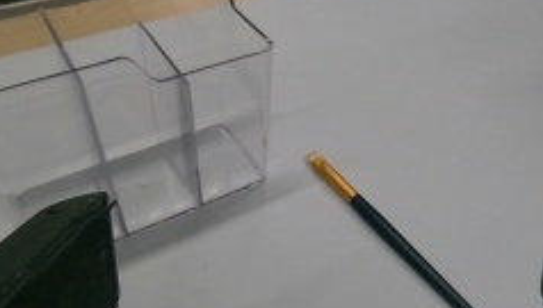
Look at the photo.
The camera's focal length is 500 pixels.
I'd like the distance from the camera to the brush at x=411, y=256. I need it in meters. Number only. 0.240
I'd like the distance from the camera to pixel x=462, y=39. I need it in meters. Number only. 0.404
I'd like the distance from the camera to pixel x=147, y=270. I need it in meters. Number only. 0.234
I'd like the distance from the camera to pixel x=240, y=249. I need it in meters. Number only. 0.245
I'd like the distance from the camera to pixel x=201, y=304. I need it in meters. Number only. 0.222
I'd like the distance from the camera to pixel x=258, y=156. I need it in meters. Number only. 0.264
